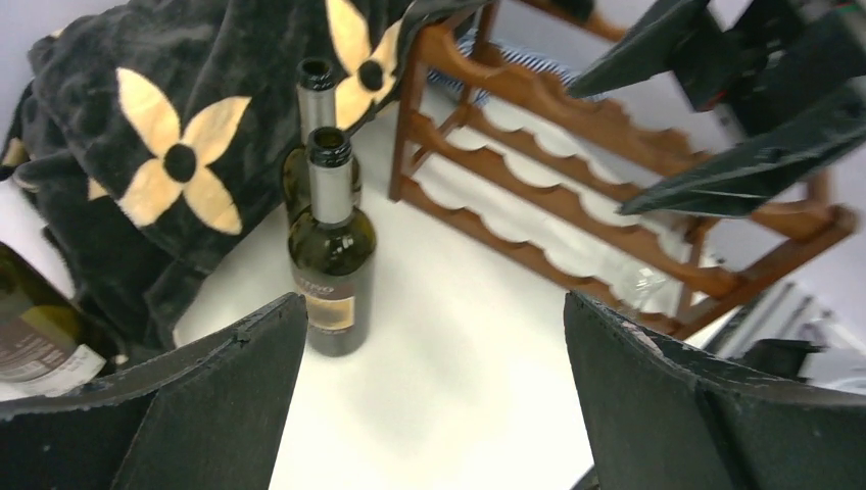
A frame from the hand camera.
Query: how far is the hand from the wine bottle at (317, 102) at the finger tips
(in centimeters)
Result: 23.3cm.
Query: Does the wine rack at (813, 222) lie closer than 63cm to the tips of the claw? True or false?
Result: True.
